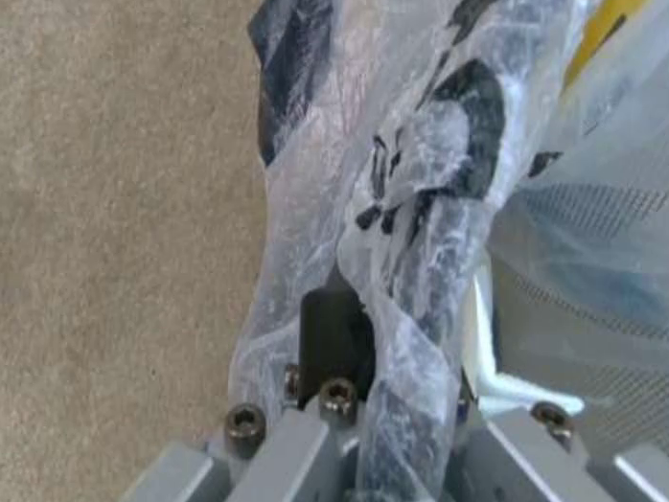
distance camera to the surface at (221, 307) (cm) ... 37.6
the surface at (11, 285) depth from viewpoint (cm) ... 34.5
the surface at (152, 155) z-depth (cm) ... 37.8
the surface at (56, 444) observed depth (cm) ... 33.9
